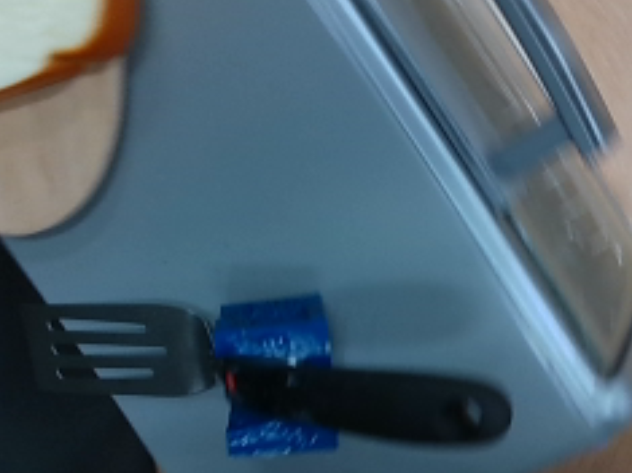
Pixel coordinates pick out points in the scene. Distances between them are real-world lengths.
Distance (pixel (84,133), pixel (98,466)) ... 35.5 cm
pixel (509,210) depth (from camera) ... 31.1 cm
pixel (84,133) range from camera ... 32.3 cm
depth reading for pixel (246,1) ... 31.1 cm
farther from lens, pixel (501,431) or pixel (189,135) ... pixel (189,135)
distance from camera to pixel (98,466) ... 60.2 cm
